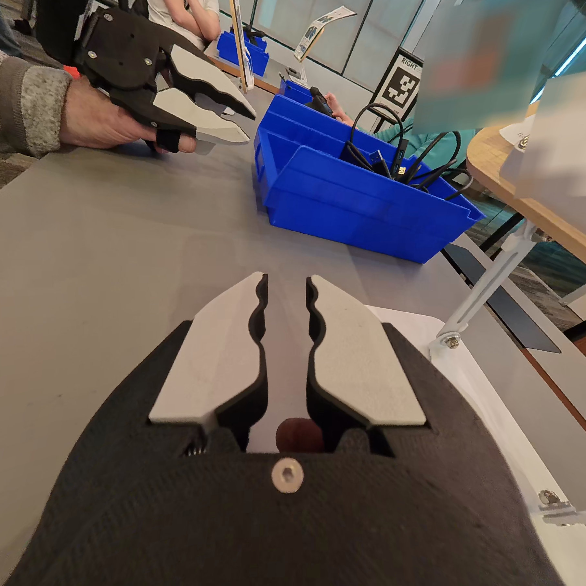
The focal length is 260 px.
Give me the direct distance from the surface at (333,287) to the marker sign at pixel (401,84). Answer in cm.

196.8 centimetres

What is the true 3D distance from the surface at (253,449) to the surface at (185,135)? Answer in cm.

29.1 centimetres

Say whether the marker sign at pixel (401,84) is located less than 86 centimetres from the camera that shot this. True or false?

false

